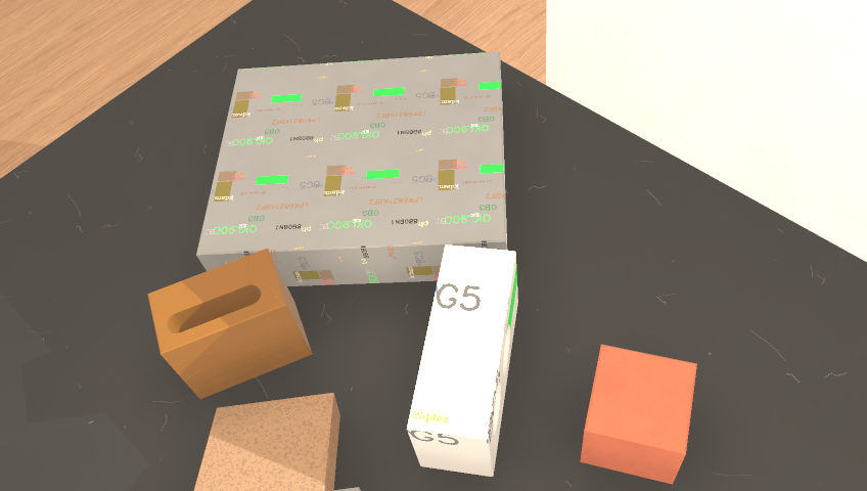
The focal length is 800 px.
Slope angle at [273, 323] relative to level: 90°
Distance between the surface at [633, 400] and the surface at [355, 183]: 19.7 cm
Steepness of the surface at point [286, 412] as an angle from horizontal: 24°
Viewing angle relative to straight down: 34°
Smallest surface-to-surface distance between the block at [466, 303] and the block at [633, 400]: 4.1 cm
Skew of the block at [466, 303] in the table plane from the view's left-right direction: 80°
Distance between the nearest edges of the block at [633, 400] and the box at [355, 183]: 7.8 cm
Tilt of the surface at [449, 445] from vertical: 0°
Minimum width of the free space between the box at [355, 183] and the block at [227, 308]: 0.9 cm
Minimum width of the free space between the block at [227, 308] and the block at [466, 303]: 7.2 cm
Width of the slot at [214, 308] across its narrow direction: 1.2 cm
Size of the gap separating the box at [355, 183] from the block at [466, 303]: 0.9 cm
